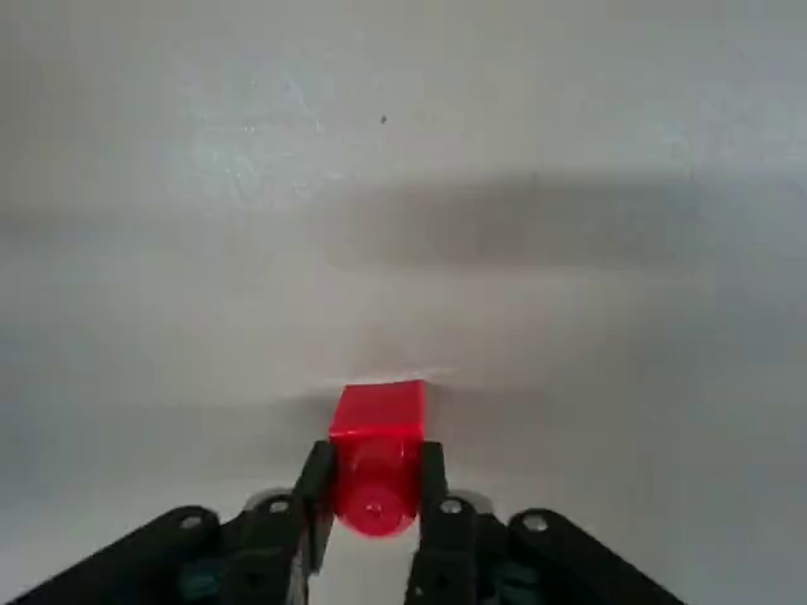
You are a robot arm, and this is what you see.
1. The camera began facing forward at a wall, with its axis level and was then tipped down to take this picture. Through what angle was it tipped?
77 degrees.
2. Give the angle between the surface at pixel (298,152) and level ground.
0 degrees.
